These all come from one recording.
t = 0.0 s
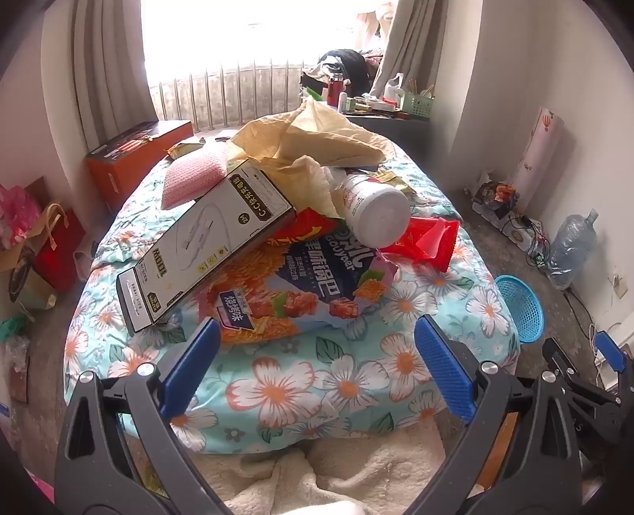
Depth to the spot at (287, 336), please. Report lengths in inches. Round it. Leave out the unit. 9
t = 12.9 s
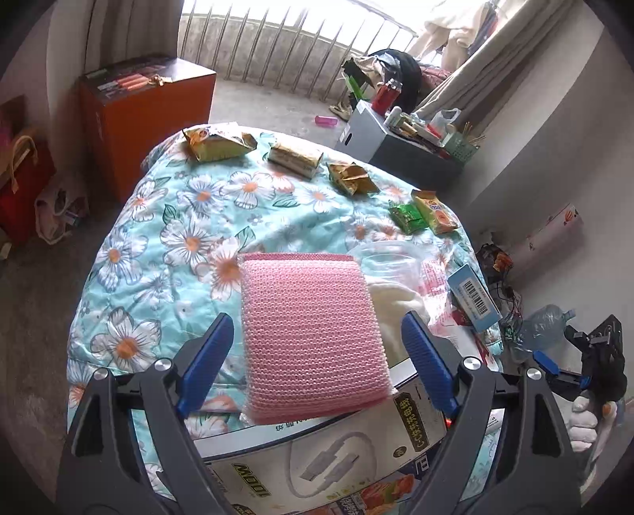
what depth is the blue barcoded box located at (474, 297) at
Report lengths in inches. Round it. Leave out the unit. 8
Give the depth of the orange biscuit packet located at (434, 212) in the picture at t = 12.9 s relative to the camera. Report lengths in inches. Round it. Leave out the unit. 16
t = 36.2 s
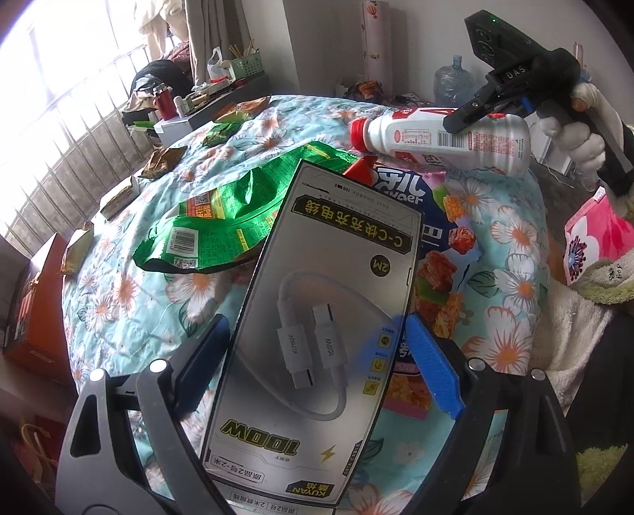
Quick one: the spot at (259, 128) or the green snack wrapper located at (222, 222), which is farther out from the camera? spot at (259, 128)
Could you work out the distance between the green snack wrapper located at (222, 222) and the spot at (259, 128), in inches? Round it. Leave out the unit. 8
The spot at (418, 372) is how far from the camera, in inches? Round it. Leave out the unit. 5
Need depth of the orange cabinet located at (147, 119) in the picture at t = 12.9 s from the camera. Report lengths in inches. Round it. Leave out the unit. 21
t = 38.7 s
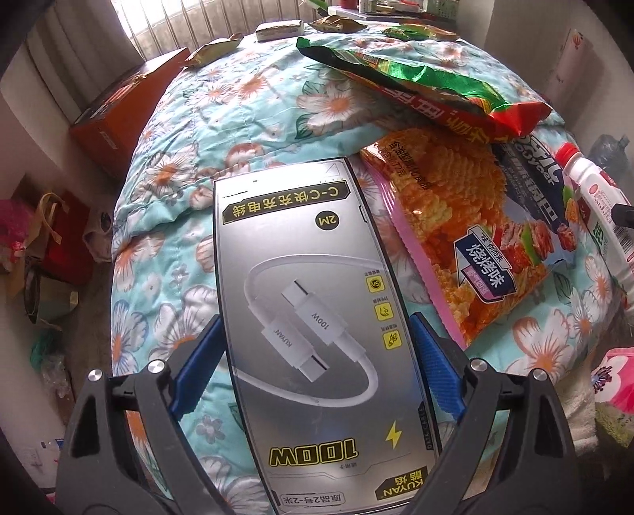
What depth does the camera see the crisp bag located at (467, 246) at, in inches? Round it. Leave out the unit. 5
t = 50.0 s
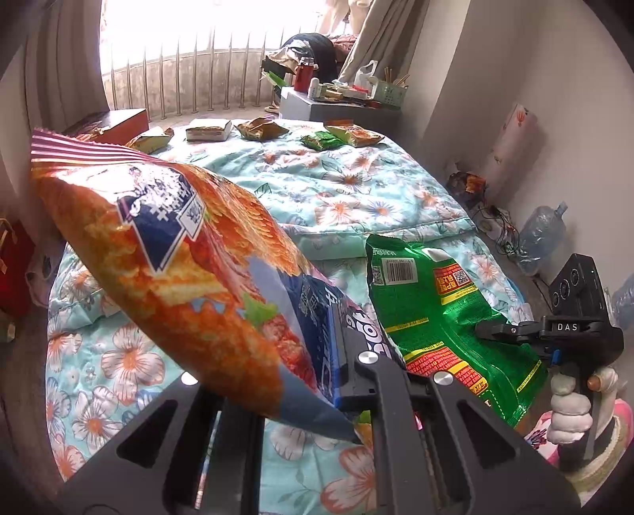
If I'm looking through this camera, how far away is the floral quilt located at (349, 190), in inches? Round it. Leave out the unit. 13
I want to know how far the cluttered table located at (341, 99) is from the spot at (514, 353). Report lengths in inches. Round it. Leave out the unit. 47
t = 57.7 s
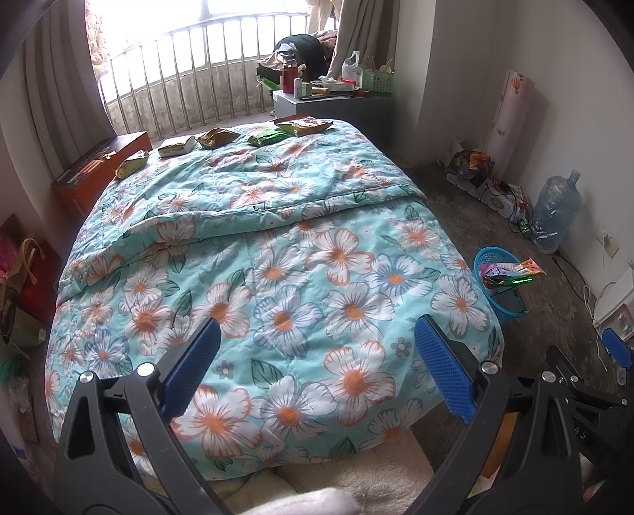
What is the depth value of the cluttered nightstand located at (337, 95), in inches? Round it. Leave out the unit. 41
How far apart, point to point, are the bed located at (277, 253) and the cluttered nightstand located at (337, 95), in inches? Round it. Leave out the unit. 44
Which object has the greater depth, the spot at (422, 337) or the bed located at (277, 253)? bed located at (277, 253)
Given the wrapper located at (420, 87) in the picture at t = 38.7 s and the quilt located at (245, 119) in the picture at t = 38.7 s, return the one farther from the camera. quilt
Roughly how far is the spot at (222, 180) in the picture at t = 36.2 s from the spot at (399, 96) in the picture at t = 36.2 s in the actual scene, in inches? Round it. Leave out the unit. 59
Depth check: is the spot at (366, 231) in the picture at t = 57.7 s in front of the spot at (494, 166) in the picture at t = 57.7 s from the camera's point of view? Yep
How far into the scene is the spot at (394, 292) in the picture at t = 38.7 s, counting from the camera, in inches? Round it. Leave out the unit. 4
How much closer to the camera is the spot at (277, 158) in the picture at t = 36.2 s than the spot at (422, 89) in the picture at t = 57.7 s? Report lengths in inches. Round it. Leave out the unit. 29
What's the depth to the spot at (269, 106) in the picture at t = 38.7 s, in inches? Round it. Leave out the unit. 7
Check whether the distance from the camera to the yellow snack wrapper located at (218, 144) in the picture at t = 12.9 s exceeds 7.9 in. Yep
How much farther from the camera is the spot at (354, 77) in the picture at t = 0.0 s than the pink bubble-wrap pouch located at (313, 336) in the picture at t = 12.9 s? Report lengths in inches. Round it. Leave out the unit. 45
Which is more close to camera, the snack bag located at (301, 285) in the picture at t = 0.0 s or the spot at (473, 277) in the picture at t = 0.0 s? snack bag located at (301, 285) in the picture at t = 0.0 s
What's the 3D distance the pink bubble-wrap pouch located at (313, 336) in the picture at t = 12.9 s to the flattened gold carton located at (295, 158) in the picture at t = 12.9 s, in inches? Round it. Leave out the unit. 11
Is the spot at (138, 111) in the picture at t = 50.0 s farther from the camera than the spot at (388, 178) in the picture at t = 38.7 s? Yep
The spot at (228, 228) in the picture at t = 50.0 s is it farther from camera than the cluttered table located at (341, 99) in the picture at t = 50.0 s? Nope
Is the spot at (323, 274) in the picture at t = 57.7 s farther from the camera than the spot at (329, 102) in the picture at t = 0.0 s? Nope
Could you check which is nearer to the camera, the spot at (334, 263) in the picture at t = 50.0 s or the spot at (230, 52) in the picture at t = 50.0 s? spot at (334, 263) in the picture at t = 50.0 s
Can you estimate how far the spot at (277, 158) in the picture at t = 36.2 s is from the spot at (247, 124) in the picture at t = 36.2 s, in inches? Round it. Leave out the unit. 6
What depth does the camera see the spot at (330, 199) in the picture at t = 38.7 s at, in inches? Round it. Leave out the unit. 5
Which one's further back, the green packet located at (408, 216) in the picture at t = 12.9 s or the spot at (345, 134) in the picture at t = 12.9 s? spot at (345, 134) in the picture at t = 12.9 s
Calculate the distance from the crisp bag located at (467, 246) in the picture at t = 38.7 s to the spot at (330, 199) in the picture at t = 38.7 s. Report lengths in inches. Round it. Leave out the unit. 3
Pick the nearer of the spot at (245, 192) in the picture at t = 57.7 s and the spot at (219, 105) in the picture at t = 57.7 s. spot at (245, 192) in the picture at t = 57.7 s
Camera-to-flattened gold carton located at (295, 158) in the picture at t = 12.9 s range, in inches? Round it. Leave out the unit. 13
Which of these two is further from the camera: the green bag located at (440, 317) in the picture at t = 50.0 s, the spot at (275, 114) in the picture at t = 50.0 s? spot at (275, 114) in the picture at t = 50.0 s
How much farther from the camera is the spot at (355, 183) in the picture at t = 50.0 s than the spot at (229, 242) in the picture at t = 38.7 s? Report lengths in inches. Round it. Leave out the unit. 9
